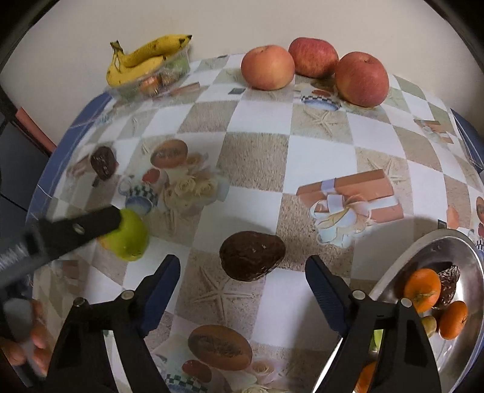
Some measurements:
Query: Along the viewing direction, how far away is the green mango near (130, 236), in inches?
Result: About 5.4 in from the camera.
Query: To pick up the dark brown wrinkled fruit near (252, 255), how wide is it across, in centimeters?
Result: I'd estimate 4.3 cm.
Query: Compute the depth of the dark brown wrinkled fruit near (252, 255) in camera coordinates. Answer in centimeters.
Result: Looks like 11.6 cm.
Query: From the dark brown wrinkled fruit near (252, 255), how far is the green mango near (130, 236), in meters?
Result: That's roughly 0.103 m.
